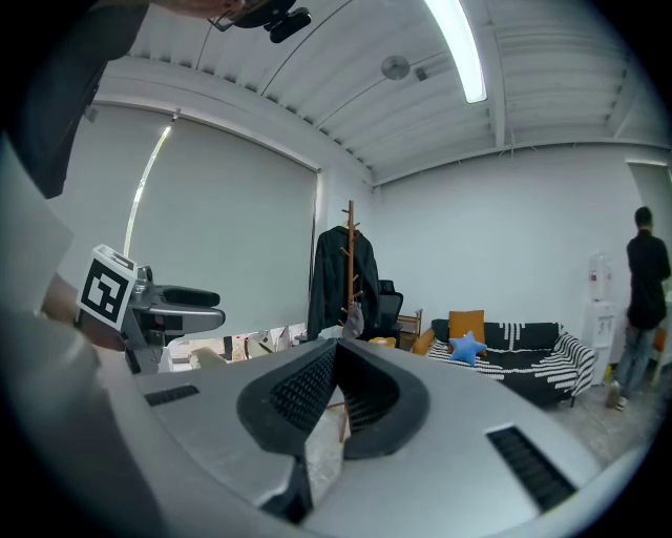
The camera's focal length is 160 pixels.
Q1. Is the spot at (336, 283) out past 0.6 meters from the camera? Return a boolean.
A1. True

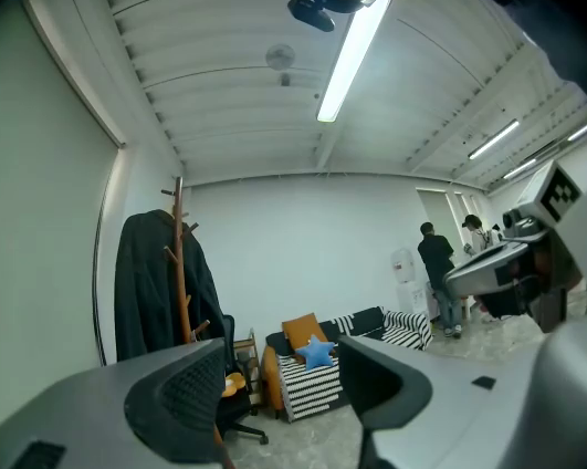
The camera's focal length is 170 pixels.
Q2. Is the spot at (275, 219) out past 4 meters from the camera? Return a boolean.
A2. False

